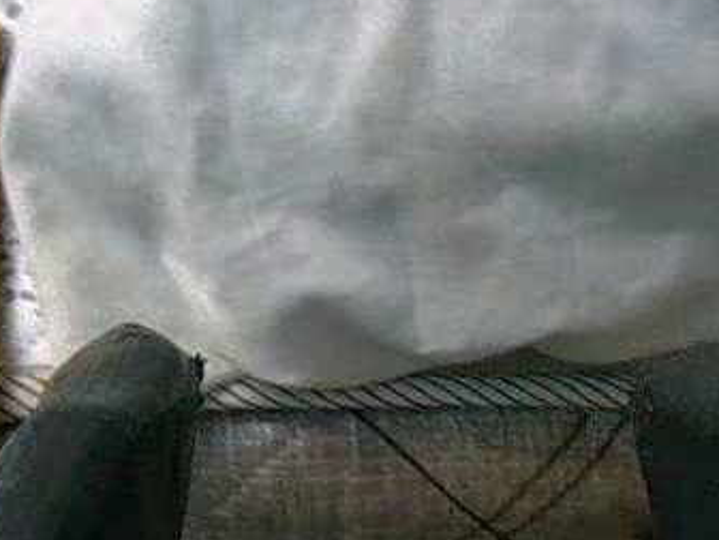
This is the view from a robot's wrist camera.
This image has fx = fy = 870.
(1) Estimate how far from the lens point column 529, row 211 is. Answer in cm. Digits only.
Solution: 16.4
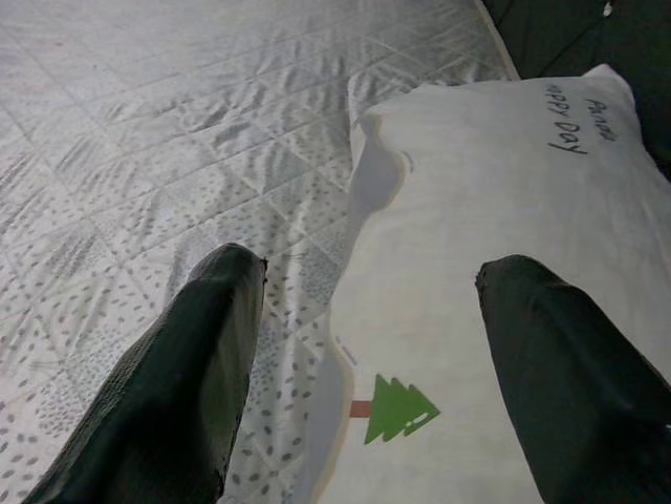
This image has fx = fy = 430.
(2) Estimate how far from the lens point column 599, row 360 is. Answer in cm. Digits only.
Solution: 6.3
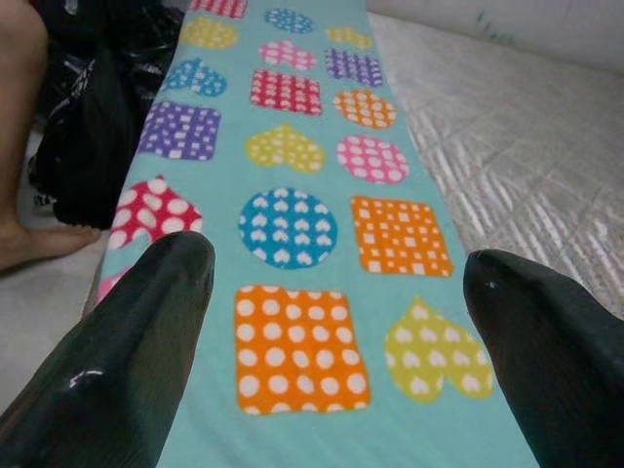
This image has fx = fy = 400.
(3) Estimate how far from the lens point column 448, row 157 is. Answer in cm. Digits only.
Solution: 72.8
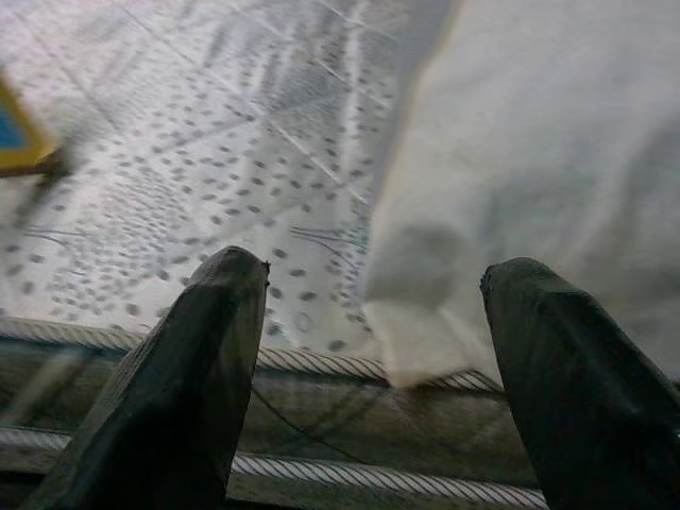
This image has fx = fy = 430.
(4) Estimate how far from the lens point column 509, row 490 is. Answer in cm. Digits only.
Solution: 21.3
